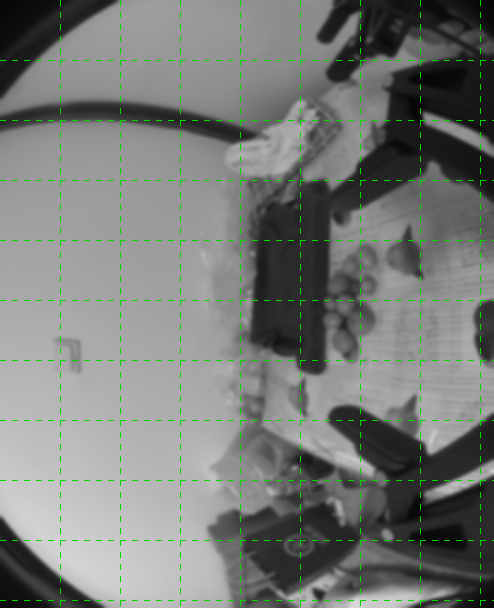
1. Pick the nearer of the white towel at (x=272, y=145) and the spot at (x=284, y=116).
The white towel at (x=272, y=145).
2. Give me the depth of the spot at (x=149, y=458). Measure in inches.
20.6 inches.
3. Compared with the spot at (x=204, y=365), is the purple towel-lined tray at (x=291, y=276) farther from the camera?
No.
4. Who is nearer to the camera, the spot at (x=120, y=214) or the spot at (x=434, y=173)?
The spot at (x=434, y=173).
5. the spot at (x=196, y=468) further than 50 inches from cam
No.
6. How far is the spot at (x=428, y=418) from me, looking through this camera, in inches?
9.2 inches.
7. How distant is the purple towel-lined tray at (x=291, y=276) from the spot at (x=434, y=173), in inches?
14.6 inches.
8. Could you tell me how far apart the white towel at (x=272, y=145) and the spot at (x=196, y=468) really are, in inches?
37.2 inches.
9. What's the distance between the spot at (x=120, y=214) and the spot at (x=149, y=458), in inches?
28.1 inches.
